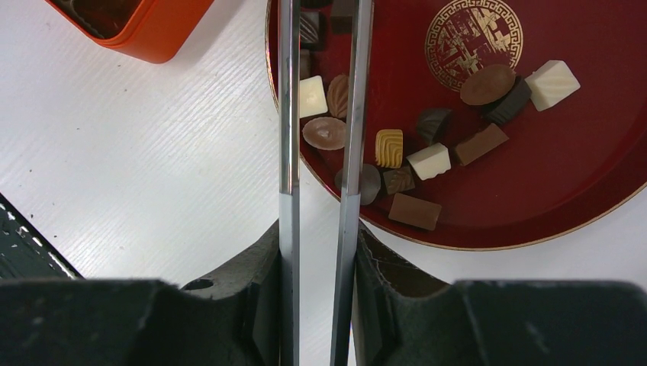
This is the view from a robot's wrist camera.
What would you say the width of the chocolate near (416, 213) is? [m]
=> 0.020
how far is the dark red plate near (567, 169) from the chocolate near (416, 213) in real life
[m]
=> 0.120
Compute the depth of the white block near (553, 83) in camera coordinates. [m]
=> 0.226
